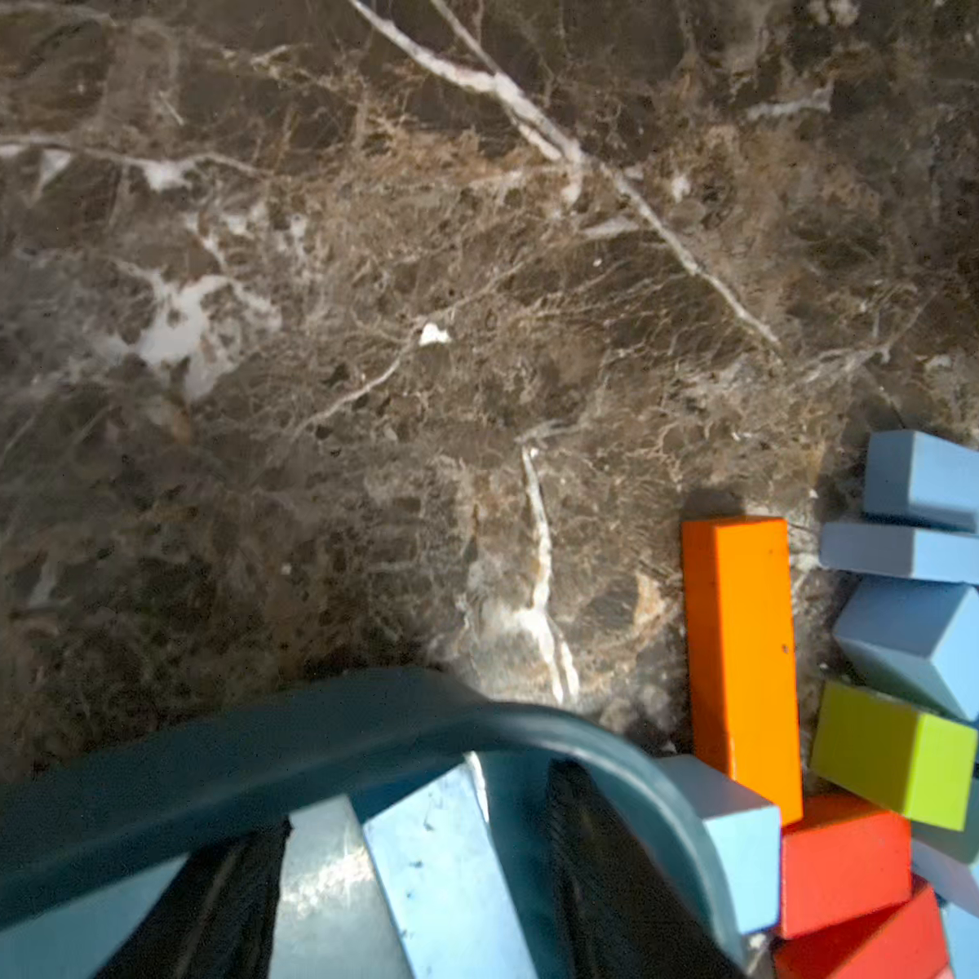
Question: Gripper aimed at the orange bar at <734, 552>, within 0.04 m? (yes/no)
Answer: no

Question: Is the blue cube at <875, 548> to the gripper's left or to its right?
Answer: right

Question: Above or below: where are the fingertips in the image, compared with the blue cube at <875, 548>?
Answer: below

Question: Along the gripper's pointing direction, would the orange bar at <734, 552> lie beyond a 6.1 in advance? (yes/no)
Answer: no

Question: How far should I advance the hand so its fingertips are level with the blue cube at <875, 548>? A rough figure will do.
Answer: 9 cm

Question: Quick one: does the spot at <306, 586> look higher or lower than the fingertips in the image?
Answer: higher

